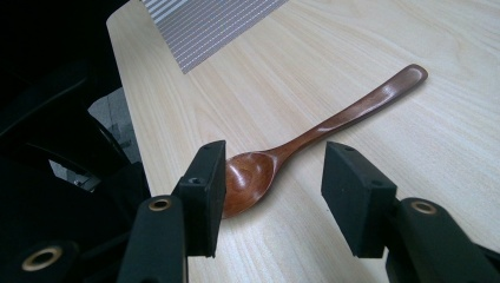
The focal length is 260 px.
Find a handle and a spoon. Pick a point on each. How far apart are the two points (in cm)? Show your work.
Handle: pixel (410, 77), depth ≈ 16.9 cm
Spoon: pixel (252, 168), depth ≈ 17.4 cm
Offset in the image plane ≈ 12.1 cm
Depth offset = 17.4 - 16.9 = 0.5 cm
Straight-line distance = sqrt(offset in the image plane^2 + depth offset^2) = sqrt(12.1^2 + 0.5^2) = 12.1 cm
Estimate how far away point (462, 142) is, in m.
0.145
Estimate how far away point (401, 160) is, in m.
0.152
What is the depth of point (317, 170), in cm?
17.0
